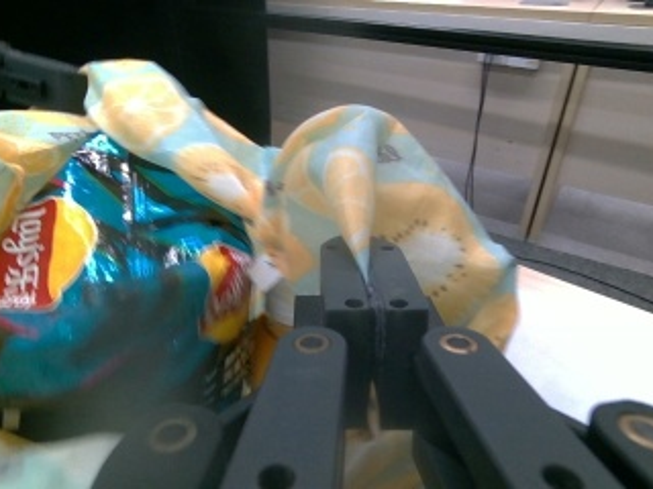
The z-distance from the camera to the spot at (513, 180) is 147.6 centimetres.
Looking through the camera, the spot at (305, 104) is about 175.9 centimetres away.
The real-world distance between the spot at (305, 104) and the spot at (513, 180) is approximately 83.1 centimetres.
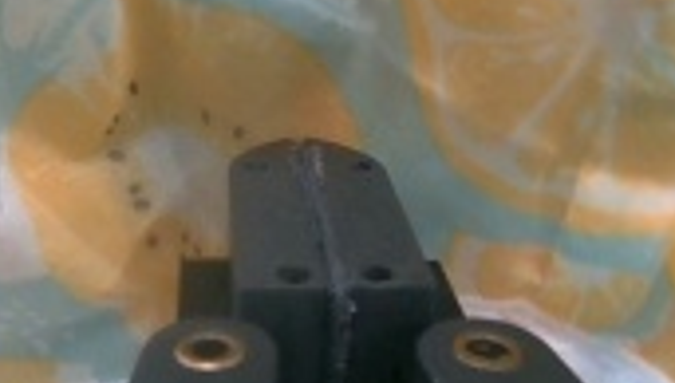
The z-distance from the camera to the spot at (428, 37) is 11.9 centimetres.
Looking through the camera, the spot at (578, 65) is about 12.0 centimetres away.
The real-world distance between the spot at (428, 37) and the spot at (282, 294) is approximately 5.2 centimetres.
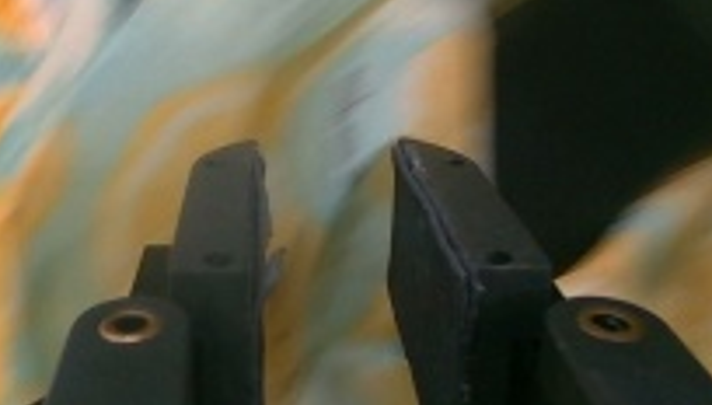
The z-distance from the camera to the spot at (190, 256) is 7.7 centimetres.
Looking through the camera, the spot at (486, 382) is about 8.1 centimetres away.
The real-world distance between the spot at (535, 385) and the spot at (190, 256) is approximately 3.8 centimetres.
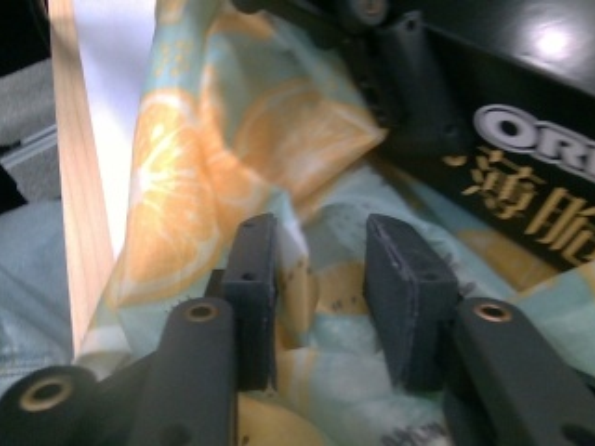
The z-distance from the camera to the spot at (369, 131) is 9.8 centimetres.
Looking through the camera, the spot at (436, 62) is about 8.0 centimetres away.
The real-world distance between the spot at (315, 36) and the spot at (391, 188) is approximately 4.4 centimetres.
